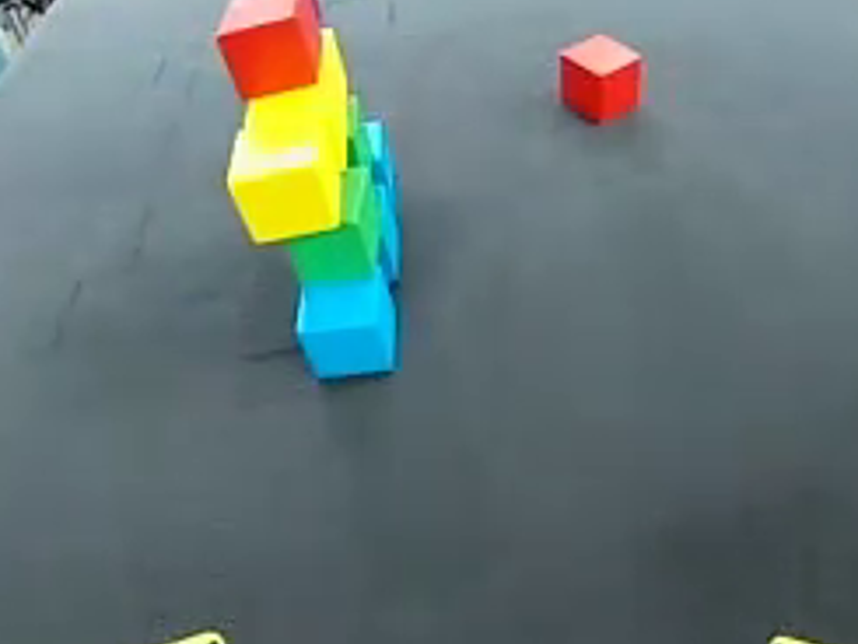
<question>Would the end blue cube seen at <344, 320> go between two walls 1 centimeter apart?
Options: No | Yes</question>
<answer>No</answer>
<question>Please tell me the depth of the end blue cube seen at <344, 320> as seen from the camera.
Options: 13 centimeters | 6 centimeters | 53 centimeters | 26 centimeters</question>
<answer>26 centimeters</answer>
